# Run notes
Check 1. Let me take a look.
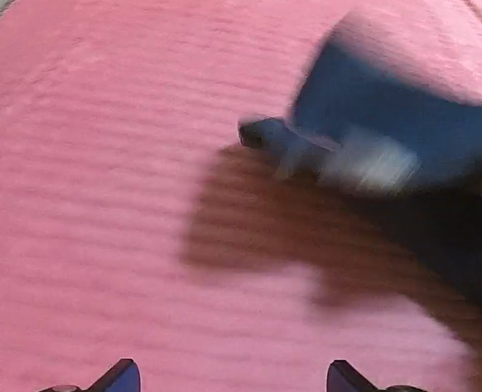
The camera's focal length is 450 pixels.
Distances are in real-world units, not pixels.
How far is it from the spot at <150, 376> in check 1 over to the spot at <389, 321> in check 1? ~14.9 centimeters.
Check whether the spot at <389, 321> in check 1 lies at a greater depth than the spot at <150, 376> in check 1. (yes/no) Yes.
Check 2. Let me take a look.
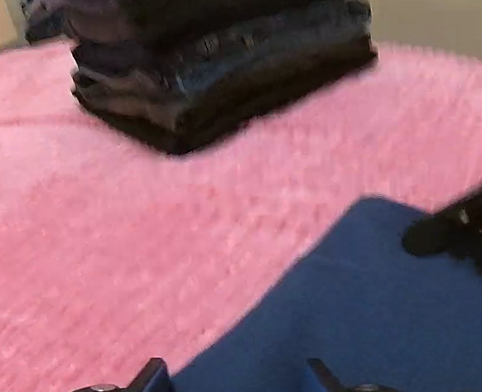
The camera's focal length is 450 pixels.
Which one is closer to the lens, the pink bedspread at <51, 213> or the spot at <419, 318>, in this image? The spot at <419, 318>.
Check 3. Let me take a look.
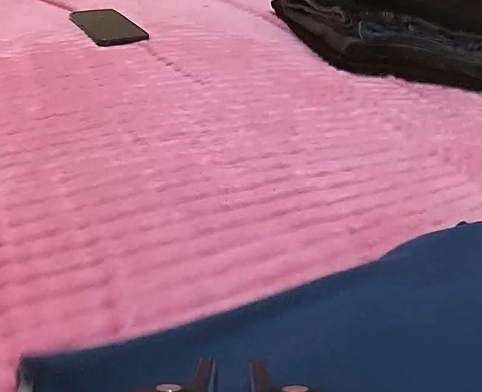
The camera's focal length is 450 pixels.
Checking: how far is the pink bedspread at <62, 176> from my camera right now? ~28.3 centimeters.
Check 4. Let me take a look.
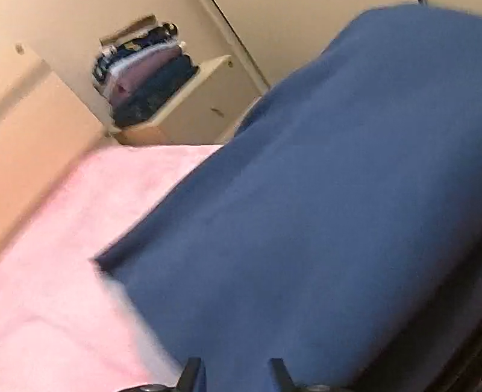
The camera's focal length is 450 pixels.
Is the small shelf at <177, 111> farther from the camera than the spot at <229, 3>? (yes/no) No.
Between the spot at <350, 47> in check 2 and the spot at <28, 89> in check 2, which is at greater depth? The spot at <28, 89> in check 2.
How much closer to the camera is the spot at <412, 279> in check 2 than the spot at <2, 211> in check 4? 104.5 centimeters.
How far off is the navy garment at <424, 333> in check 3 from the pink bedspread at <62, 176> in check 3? ~23.6 centimeters.
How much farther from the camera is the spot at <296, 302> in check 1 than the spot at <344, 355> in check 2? 8.2 centimeters.
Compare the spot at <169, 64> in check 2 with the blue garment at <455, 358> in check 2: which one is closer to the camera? The blue garment at <455, 358> in check 2.
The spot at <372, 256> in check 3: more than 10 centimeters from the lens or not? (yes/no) Yes.
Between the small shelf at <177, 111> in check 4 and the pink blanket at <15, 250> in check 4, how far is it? ~64.5 centimeters.
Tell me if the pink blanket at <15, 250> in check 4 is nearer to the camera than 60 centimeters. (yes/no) No.
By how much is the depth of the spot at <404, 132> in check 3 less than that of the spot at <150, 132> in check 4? 95.4 centimeters.
